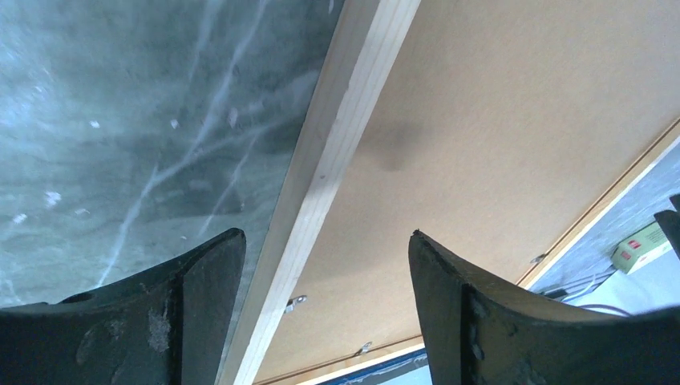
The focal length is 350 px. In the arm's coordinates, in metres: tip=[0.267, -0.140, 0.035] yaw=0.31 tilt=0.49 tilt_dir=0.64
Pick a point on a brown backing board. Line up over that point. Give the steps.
Brown backing board: at (530, 99)
Going straight down, the gripper lands at: (315, 220)
Gap right in the image ≈ 0.127 m
Gap up in the image ≈ 0.029 m
Image right, in the arm's axes = (cos(yaw), sin(yaw)) = (cos(0.31), sin(0.31)) = (0.952, 0.305)
Image up, in the arm's axes = (-sin(yaw), cos(yaw)) = (-0.305, 0.952)
Move = gap right × image right + gap up × image up = 0.127 × (0.952, 0.305) + 0.029 × (-0.305, 0.952) = (0.112, 0.066) m
New position = tip + move = (0.267, -0.140) + (0.112, 0.066) = (0.379, -0.074) m
Distance to move = √(0.112² + 0.066²) = 0.130 m
Lined up before moving (within 0.02 m)? 0.130 ≥ 0.02, so no
